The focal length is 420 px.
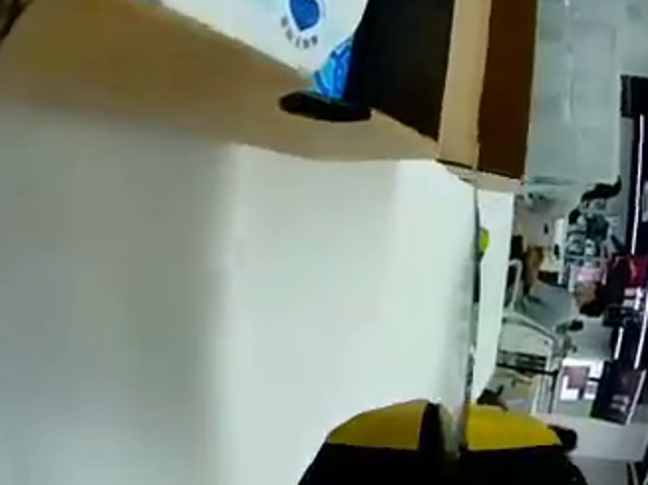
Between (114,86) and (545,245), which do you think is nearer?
(114,86)

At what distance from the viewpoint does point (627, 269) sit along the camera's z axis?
2718 millimetres

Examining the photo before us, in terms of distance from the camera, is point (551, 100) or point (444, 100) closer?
point (444, 100)

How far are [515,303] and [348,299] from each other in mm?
2338

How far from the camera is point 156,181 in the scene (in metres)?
0.16

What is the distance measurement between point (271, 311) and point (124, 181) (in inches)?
4.42

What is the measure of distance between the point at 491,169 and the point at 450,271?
0.751 feet

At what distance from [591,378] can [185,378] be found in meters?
3.76

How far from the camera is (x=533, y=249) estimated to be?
8.180ft

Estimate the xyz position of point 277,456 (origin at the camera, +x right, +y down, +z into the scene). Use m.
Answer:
(-0.036, 0.134, 0.241)

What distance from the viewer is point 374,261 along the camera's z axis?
12.87 inches

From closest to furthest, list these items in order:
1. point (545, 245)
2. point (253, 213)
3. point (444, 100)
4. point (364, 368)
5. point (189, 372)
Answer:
point (444, 100), point (189, 372), point (253, 213), point (364, 368), point (545, 245)

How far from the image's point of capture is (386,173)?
326 millimetres

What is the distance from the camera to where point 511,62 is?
0.28 m

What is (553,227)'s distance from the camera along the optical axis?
2.57m

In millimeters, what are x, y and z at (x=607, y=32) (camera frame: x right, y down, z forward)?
(682, -531, 771)

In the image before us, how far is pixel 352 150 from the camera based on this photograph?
0.17 meters

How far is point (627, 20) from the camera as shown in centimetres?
365.9

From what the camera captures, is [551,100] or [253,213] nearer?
[253,213]

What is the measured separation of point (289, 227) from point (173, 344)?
0.09 meters

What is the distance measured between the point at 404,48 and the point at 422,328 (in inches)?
13.04

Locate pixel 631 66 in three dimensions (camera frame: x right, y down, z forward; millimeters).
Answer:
(3675, -2188, 3783)

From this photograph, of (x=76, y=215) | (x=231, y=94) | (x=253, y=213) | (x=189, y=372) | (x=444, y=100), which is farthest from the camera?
(x=253, y=213)
